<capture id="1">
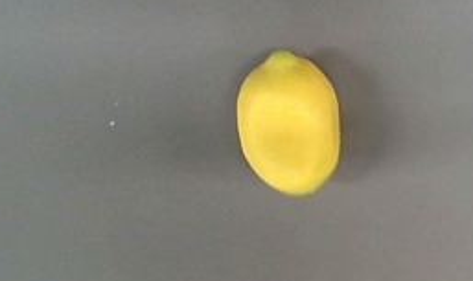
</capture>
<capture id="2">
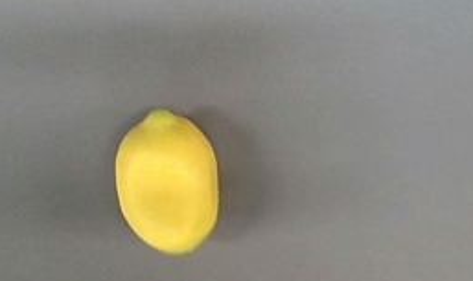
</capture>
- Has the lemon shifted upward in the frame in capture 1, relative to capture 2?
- yes
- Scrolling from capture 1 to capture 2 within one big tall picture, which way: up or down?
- up
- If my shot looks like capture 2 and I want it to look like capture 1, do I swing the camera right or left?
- left
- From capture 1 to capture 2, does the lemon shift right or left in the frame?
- left
